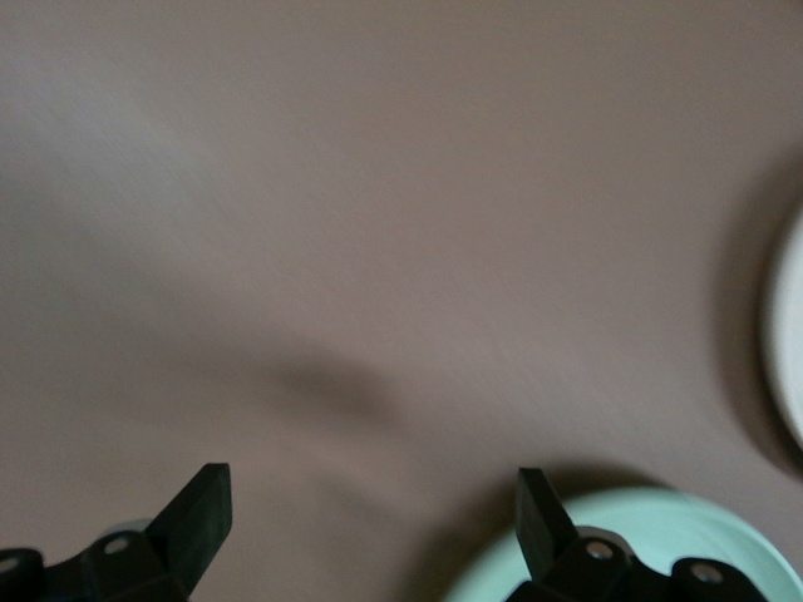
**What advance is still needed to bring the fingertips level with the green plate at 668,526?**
about 6.4 centimetres

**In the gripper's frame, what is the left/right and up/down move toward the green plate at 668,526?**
right by 13.7 centimetres, down by 5.0 centimetres

